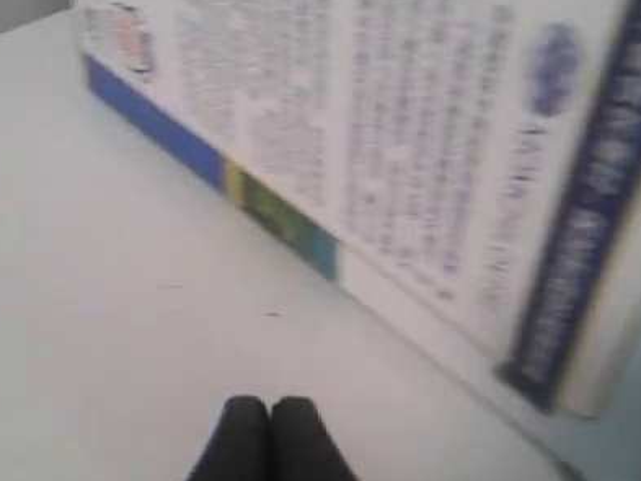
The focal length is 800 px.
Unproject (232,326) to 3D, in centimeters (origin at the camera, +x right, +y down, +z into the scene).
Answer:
(-2.4, 2.4, 22.1)

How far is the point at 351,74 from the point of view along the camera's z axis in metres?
0.165

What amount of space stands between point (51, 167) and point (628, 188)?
20.0 centimetres

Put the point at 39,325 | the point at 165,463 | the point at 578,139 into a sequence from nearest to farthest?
the point at 578,139
the point at 165,463
the point at 39,325

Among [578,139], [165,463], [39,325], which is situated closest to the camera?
[578,139]

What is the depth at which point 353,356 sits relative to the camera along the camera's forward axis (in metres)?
0.215

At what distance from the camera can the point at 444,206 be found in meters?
0.165

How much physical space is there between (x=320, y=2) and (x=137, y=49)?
0.303 ft

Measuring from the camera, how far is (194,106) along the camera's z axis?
0.227m

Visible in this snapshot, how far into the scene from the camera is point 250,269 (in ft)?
0.779

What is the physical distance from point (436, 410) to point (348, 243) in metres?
0.047

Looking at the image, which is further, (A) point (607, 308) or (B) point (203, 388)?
(B) point (203, 388)

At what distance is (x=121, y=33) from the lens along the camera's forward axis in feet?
0.783

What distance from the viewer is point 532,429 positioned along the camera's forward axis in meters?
0.185

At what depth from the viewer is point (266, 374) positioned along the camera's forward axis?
210mm

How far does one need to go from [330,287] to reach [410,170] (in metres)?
0.073

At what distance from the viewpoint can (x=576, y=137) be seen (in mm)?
131

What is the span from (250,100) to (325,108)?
0.099 ft

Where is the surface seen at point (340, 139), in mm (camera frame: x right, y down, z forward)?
(4, -23, 180)

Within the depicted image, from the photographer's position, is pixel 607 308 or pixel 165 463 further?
pixel 165 463

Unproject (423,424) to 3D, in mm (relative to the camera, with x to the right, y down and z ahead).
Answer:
(25, 45, 200)

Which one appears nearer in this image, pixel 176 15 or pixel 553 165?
pixel 553 165

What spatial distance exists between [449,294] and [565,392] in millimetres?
31
